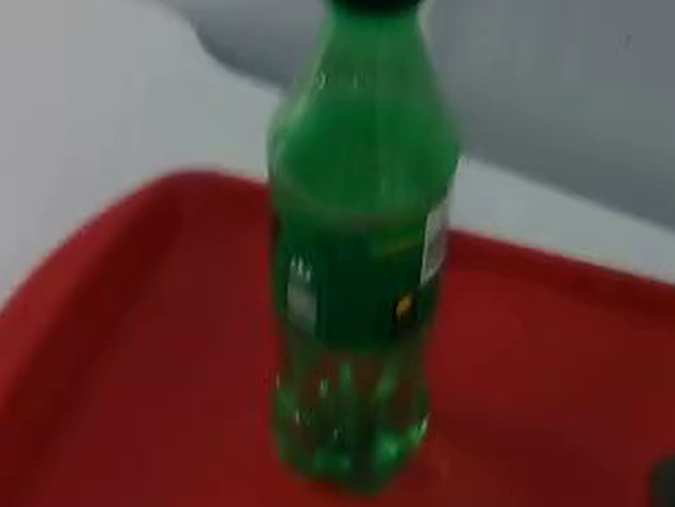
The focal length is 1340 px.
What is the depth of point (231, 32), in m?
0.723
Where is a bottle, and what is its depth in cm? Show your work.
Location: (361, 136)
Opposite edges: (273, 200), (448, 200)
Span in pixels = 448 - 273 = 175 px
Actual span ~ 5.7 cm
Distance from the camera = focal length * actual span / span in pixels = 1340 * 5.7 / 175 = 43.6 cm
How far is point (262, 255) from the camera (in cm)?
63.0
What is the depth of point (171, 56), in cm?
73.4
